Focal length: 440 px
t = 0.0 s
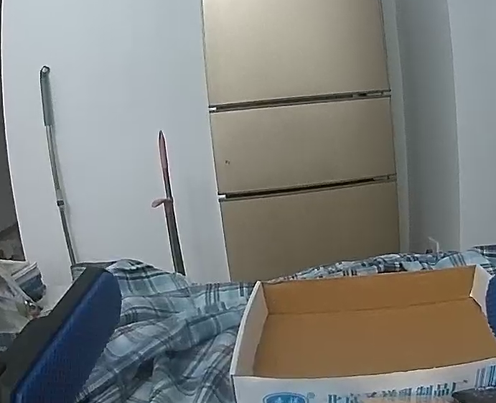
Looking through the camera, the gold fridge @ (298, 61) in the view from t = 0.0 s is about 119 centimetres away.
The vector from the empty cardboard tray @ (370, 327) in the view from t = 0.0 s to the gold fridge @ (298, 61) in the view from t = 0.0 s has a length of 92 centimetres.
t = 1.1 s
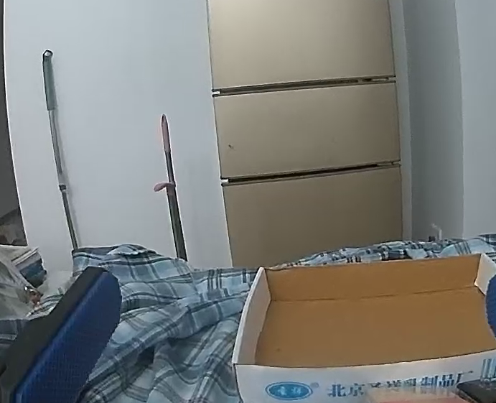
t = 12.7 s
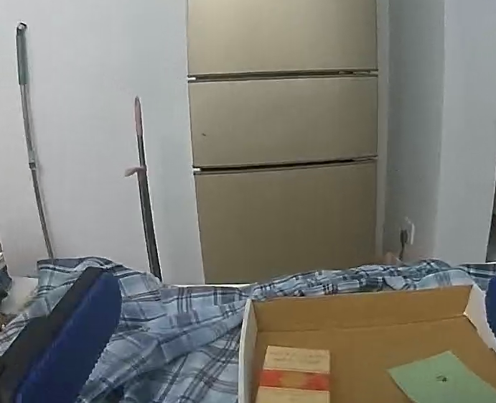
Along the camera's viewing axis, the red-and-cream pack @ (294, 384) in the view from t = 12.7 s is 33 centimetres out.
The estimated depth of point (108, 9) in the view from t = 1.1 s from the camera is 160 centimetres.
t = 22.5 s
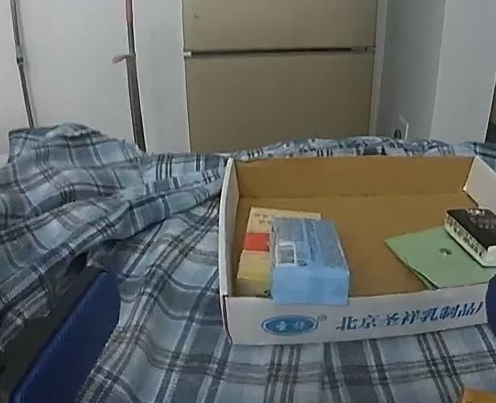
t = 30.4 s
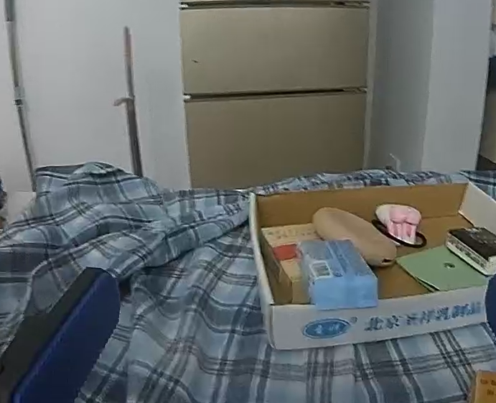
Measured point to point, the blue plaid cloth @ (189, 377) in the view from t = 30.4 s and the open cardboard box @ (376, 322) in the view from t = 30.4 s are 13 centimetres apart.
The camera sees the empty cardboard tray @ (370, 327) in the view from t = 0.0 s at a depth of 42 centimetres.
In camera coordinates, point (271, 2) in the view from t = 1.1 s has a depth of 113 centimetres.
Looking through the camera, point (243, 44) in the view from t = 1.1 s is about 116 centimetres away.
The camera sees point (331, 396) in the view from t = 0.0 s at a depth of 29 centimetres.
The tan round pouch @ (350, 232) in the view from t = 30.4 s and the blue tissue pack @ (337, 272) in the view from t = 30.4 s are 9 centimetres apart.
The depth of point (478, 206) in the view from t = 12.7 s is 141 centimetres.
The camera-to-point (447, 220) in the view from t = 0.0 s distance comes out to 148 centimetres.
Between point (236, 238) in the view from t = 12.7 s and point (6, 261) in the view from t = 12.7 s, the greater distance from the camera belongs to point (6, 261) in the view from t = 12.7 s.
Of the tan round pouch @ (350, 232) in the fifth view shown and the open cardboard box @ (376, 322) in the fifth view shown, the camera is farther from the tan round pouch.
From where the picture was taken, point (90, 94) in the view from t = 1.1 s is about 168 centimetres away.
